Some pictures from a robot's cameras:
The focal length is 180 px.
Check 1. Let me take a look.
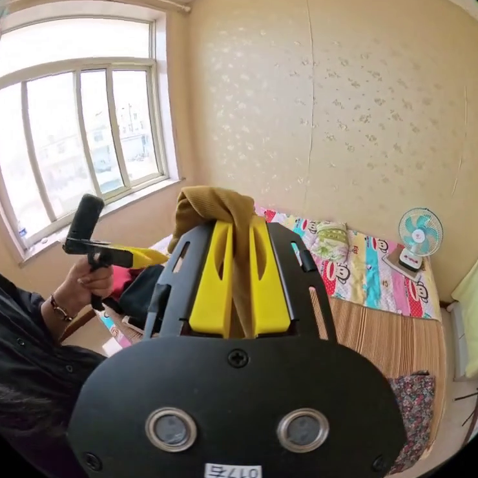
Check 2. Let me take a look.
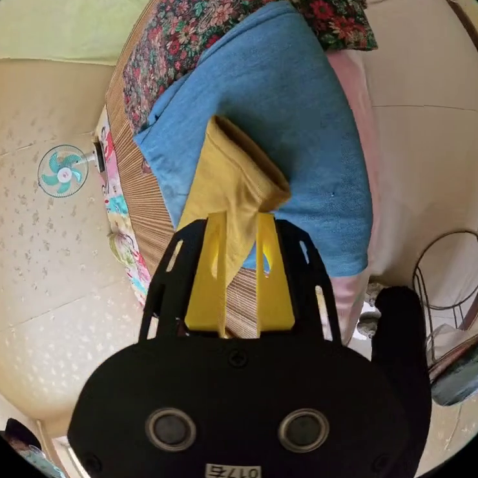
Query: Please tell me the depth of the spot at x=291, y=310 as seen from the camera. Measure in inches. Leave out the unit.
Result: 3
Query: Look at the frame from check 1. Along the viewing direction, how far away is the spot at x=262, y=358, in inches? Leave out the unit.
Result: 2
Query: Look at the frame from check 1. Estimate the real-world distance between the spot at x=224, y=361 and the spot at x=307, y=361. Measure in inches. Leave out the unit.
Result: 1
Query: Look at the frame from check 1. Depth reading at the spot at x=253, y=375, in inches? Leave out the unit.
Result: 2
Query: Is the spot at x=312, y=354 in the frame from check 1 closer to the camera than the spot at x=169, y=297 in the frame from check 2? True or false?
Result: True
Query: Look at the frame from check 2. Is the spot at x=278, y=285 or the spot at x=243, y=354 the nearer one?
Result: spot at x=243, y=354
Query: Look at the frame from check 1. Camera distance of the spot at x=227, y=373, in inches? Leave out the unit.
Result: 2
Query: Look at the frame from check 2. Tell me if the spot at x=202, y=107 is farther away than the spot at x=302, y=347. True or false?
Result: True
